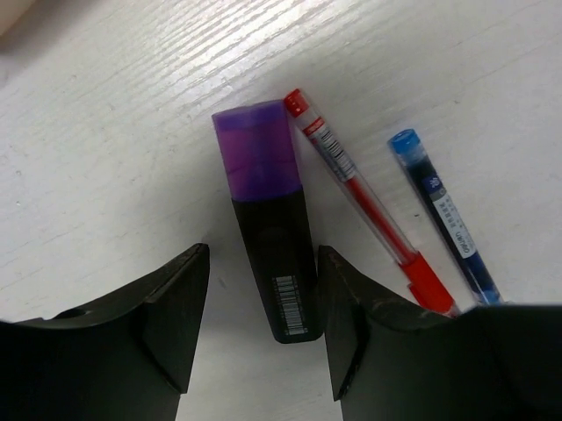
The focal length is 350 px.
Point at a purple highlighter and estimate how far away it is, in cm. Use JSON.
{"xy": [255, 136], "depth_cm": 11.7}
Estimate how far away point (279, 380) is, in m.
0.181
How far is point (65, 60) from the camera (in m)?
0.124
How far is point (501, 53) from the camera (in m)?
0.118
